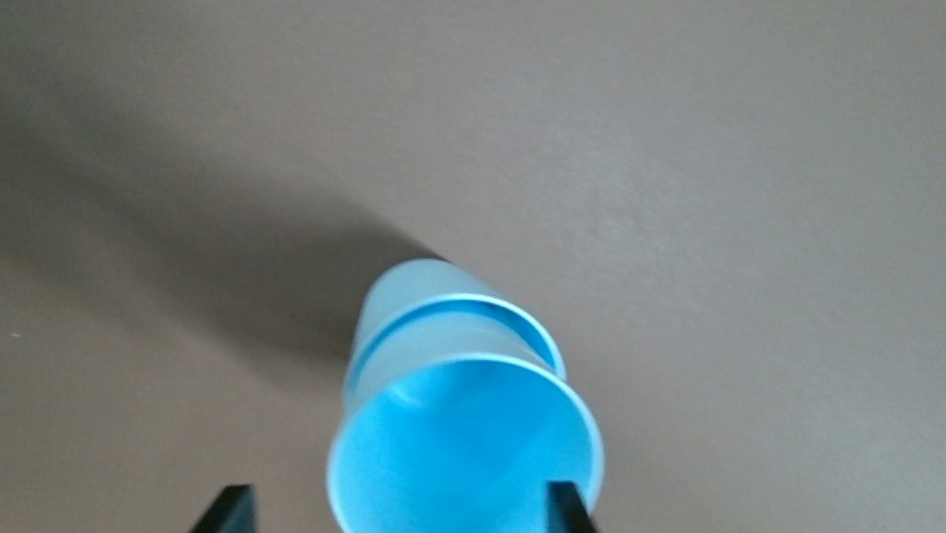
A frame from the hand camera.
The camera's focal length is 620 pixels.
L/R offset to the bright blue cup from the tips?

Approximately 21 mm right.

Looking down the gripper's axis, how far ahead of the tips is the bright blue cup?

95 mm forward.

